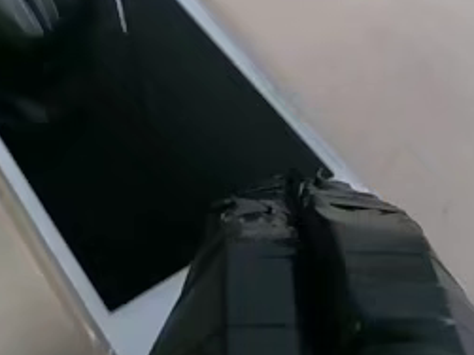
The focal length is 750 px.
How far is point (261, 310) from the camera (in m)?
0.064
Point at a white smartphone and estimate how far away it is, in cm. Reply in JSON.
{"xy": [80, 208], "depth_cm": 14.4}
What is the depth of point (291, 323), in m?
0.063
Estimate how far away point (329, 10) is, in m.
0.176
